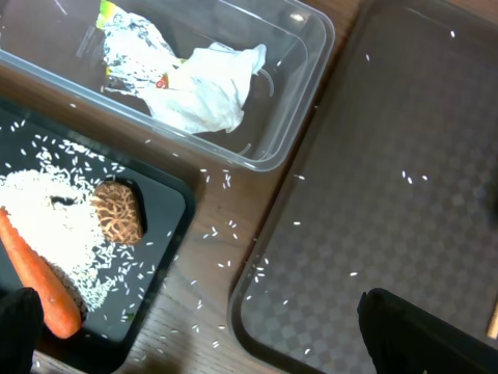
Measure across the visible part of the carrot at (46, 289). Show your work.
True size ≈ 14.0 cm
Opposite edges: (0, 209), (72, 334)
Size in the image = sqrt((72 - 0)^2 + (334 - 209)^2) = 144 px
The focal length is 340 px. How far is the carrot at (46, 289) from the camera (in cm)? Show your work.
Distance from the camera = focal length * true size / size in the image = 340 * 14.0 / 144 = 33.1 cm
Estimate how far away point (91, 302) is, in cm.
33.2
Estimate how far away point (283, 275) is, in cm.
33.8
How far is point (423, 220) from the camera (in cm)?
34.4
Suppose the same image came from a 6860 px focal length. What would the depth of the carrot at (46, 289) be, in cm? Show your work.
Distance from the camera = focal length * true size / size in the image = 6860 * 14.0 / 144 = 666.9 cm
